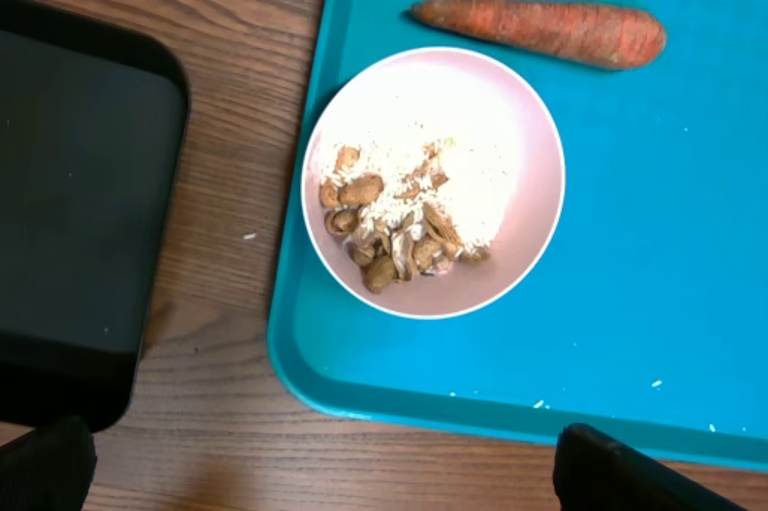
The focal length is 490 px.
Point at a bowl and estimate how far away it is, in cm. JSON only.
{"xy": [451, 82], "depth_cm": 21.9}
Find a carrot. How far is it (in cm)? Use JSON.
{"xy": [604, 36], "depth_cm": 22.9}
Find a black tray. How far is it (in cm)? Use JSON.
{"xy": [17, 102], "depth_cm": 23.2}
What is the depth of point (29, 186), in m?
0.241
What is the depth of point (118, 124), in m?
0.238
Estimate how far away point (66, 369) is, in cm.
26.3
